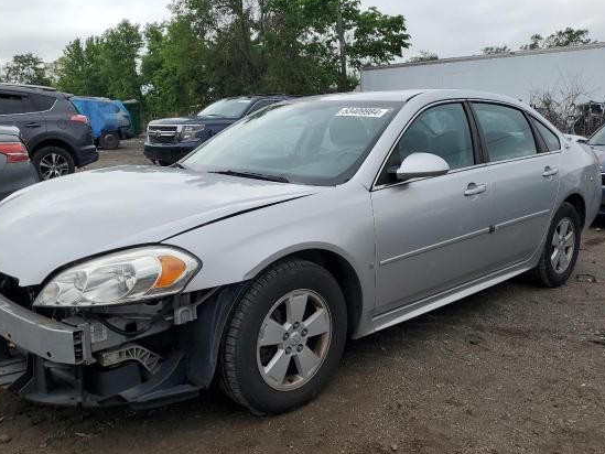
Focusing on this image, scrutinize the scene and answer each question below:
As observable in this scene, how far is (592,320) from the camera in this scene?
4.25 meters

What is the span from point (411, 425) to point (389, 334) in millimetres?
1121

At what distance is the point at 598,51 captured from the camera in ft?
69.3

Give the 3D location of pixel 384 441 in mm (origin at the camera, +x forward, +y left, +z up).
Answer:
(2691, -357, -938)

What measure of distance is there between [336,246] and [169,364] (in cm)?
95

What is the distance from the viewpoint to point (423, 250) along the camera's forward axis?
343 centimetres

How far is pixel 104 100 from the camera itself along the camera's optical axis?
75.4ft

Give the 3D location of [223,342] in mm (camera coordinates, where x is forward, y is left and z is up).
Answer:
(2631, 339, -492)

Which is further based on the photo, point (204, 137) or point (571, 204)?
point (204, 137)

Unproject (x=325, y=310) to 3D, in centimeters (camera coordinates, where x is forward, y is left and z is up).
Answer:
(295, -11, -40)

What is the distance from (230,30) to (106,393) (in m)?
31.3

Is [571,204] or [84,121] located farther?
[84,121]

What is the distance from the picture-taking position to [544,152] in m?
4.68

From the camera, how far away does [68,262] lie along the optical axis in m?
2.43

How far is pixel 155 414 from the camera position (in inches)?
114

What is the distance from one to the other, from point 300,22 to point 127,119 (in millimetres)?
10838

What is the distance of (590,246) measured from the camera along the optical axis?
21.5 ft

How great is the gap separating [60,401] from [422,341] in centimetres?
217

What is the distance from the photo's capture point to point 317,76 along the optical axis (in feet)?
99.9

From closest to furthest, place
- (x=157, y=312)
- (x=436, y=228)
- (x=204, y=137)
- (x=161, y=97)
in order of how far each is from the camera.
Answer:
(x=157, y=312) → (x=436, y=228) → (x=204, y=137) → (x=161, y=97)

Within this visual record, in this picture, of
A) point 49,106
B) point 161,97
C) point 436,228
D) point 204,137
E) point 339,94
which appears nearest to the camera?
point 436,228

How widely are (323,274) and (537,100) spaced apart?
2168 cm

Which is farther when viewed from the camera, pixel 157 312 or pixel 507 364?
pixel 507 364
